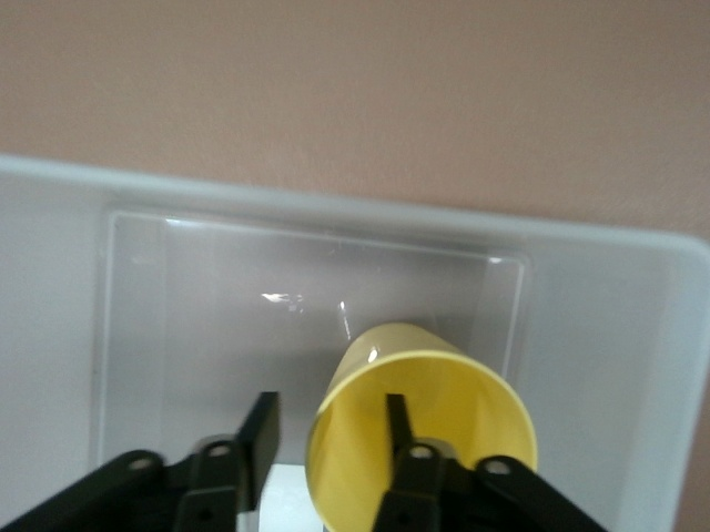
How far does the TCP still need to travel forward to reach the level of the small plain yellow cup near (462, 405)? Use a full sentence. Measured along the approach axis, the fingertips are short of the small plain yellow cup near (462, 405) by 30 millimetres.
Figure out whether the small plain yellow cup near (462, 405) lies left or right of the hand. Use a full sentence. In the photo, the small plain yellow cup near (462, 405) is found to the right of the gripper.
